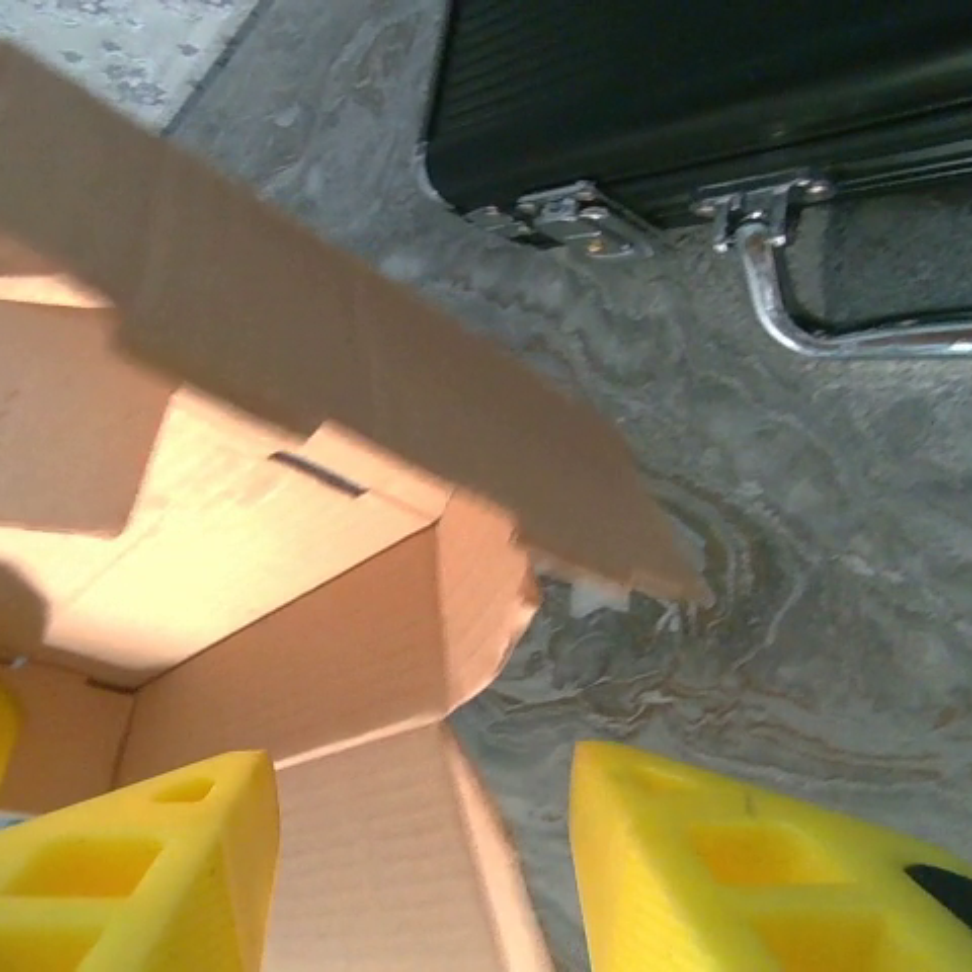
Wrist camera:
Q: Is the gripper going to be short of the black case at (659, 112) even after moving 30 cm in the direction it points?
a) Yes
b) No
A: b)
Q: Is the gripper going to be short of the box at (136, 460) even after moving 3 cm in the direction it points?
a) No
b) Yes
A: a)
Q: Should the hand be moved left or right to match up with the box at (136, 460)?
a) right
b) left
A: b)
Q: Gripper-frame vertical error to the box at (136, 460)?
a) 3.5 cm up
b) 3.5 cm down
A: a)
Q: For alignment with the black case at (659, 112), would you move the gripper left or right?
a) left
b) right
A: b)
